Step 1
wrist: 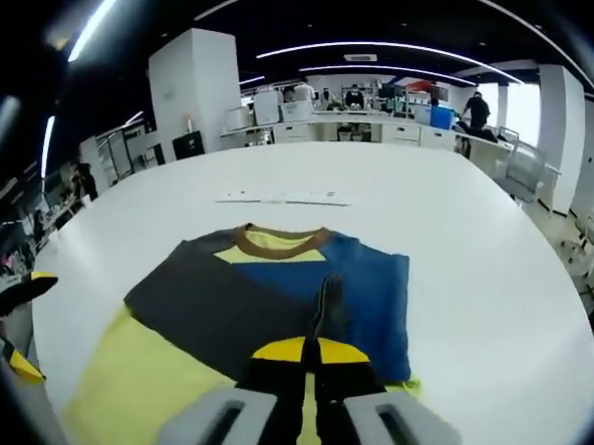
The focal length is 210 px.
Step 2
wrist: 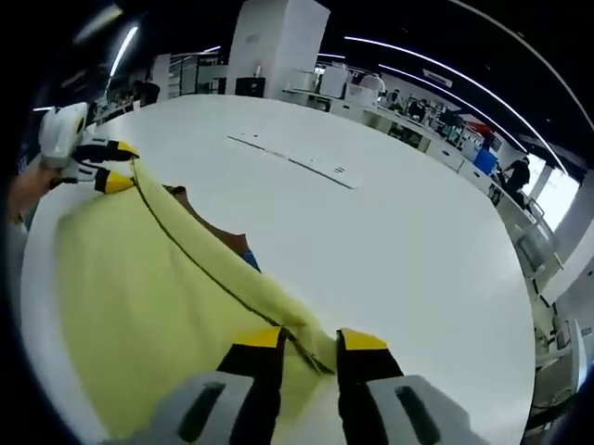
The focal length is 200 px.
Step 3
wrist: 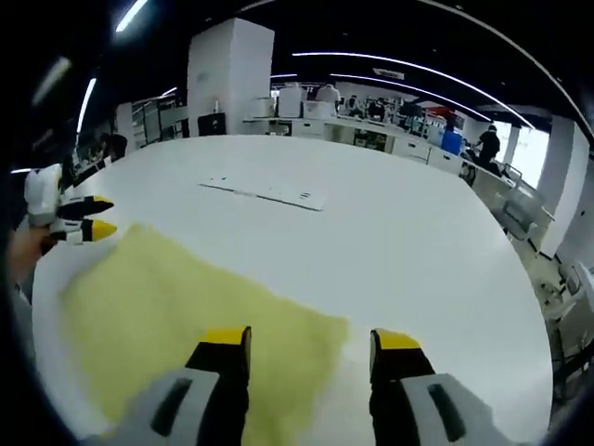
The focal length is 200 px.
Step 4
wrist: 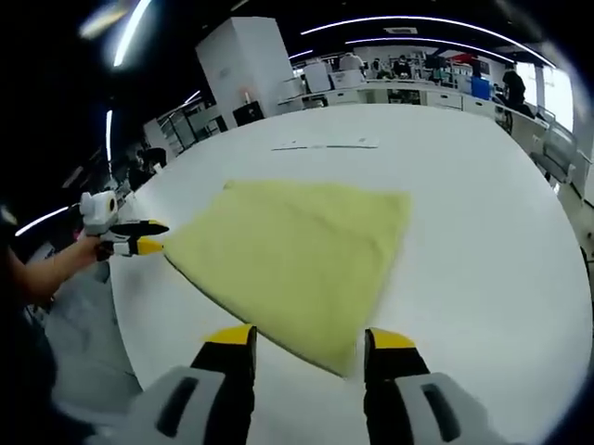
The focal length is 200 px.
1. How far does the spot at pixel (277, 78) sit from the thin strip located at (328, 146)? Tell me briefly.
Straight line: 293.6 centimetres.
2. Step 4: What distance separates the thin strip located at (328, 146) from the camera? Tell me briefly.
43.0 centimetres or so.
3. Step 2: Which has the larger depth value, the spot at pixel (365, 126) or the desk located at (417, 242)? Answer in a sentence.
That would be the spot at pixel (365, 126).
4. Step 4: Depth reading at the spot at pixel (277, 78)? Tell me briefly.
Approximately 225.0 centimetres.
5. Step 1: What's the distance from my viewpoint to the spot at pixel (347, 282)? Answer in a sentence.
I'd say 21.4 centimetres.
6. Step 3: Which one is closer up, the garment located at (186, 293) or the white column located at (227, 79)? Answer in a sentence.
The garment is nearer the lens.
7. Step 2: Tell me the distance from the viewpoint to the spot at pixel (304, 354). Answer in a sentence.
It's 11.0 centimetres away.
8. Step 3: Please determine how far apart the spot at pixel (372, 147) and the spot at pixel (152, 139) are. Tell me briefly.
About 636.3 centimetres, straight-line.
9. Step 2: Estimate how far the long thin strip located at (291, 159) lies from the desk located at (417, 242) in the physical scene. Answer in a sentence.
I get 23.3 centimetres.
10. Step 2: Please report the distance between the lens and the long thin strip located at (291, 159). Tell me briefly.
31.2 centimetres from the camera.
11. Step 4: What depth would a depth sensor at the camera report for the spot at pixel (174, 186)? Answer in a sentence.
The depth is 63.7 centimetres.
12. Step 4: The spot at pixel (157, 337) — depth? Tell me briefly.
About 17.9 centimetres from the camera.
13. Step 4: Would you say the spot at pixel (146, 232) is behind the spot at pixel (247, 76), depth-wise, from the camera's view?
nope
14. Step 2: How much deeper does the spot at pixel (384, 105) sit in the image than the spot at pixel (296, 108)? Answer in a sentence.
It's 341.2 centimetres deeper.
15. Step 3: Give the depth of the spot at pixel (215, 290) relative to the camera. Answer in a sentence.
It's about 17.5 centimetres away.
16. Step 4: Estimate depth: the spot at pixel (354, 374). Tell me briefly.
Estimated at 11.8 centimetres.
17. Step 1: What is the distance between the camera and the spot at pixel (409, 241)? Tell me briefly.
Estimated at 26.5 centimetres.
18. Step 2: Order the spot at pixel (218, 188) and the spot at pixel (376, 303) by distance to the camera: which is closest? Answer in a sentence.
The spot at pixel (376, 303) is the nearer one.
